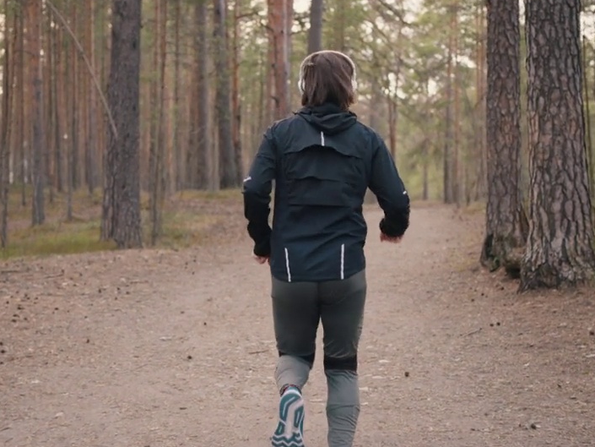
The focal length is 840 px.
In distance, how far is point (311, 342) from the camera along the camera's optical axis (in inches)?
166

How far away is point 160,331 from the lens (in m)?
9.16

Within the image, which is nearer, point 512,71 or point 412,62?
point 512,71

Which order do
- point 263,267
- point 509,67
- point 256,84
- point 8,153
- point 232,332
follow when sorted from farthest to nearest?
point 256,84 → point 8,153 → point 263,267 → point 509,67 → point 232,332

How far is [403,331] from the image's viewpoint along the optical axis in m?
9.16

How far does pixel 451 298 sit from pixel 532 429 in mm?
5320

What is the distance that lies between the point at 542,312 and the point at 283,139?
18.7 ft

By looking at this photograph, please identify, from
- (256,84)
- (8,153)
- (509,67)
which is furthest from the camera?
(256,84)

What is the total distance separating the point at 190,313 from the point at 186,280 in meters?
2.56

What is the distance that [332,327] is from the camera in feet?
13.6

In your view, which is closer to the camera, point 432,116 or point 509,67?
point 509,67

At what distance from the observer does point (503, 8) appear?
11.8 m

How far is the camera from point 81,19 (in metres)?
29.6

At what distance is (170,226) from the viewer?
20.6 metres

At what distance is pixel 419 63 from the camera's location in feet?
106

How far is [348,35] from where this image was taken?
3112 centimetres

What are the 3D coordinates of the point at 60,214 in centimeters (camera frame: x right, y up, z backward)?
(-796, 31, -2775)

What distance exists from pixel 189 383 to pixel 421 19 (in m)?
23.1

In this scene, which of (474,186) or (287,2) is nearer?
(287,2)

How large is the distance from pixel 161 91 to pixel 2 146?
4.53m

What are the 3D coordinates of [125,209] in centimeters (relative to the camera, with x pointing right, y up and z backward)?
(-333, 26, -1602)

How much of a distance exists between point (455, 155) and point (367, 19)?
1391 centimetres

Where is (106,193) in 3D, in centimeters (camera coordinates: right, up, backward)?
(-372, 59, -1615)
